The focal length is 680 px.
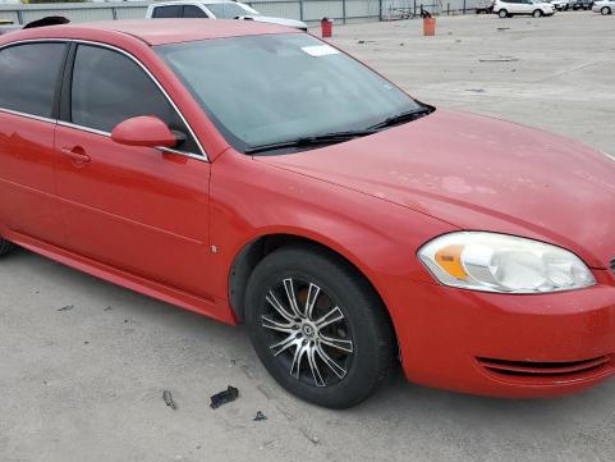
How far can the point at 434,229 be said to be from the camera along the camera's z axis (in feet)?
8.18

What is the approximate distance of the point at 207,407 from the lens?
2996mm

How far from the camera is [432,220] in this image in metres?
2.52

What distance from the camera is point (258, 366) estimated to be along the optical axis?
333cm

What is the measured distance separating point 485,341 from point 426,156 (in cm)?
95

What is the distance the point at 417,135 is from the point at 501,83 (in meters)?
10.6

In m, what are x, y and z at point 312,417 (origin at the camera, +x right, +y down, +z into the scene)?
(0.02, 0.79, 2.90)

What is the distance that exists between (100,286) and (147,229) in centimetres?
117

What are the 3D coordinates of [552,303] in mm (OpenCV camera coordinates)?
(851, 253, 2396)

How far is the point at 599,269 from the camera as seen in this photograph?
8.20 ft

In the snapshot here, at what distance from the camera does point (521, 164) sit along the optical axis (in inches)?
121

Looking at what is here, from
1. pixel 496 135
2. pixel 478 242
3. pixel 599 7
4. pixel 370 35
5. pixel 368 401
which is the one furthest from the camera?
pixel 599 7

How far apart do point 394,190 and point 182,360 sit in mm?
1459

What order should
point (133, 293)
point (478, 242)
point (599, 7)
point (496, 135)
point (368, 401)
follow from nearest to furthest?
point (478, 242), point (368, 401), point (496, 135), point (133, 293), point (599, 7)

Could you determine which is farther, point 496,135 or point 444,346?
point 496,135

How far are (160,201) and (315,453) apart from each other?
53.9 inches

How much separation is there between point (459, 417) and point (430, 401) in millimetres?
161

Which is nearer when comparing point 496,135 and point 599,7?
point 496,135

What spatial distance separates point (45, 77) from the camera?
389cm

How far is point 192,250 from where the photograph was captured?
10.5 ft

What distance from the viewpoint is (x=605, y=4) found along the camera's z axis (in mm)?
48798

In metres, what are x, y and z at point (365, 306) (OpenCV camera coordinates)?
(0.22, 0.29, 2.63)

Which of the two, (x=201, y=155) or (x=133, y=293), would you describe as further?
(x=133, y=293)
